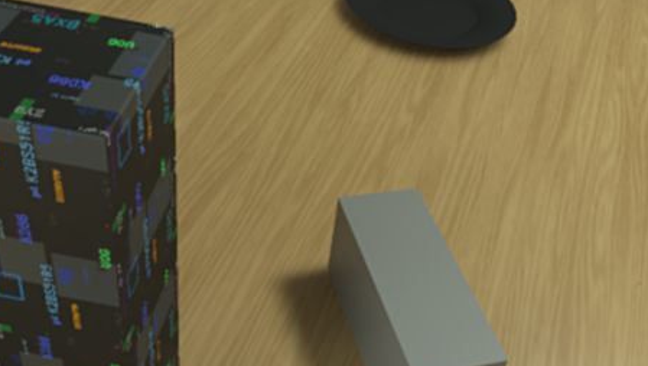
### I'm trying to tell which is farther from the camera, the spot at (495,322) or the plate located at (430,3). Return JSON.
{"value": "plate located at (430,3)"}

### The spot at (246,222) nearer to the lens than the block located at (413,317)? Return JSON.
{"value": false}

### closer one? the spot at (156,152) / the spot at (386,23)
Return JSON.
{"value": "spot at (156,152)"}

### What distance separates the spot at (269,175) from the camera, in m? Return JSON.
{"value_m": 0.559}

